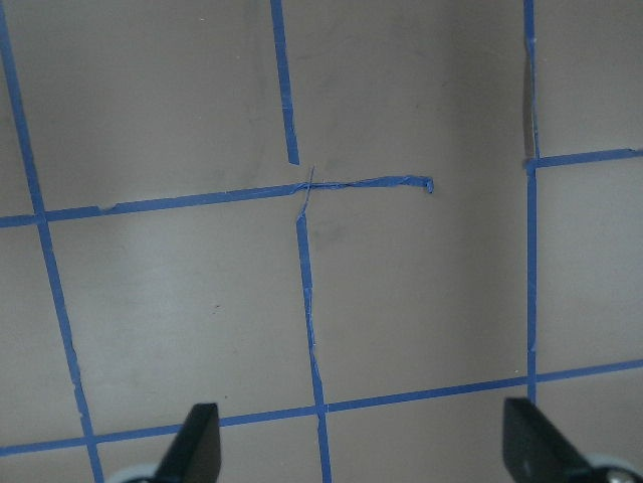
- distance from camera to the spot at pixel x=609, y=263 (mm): 497
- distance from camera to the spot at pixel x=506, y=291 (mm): 495
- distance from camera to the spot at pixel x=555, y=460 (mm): 113
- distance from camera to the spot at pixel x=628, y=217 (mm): 488
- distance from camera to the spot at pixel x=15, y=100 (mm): 417
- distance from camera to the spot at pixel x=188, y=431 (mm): 126
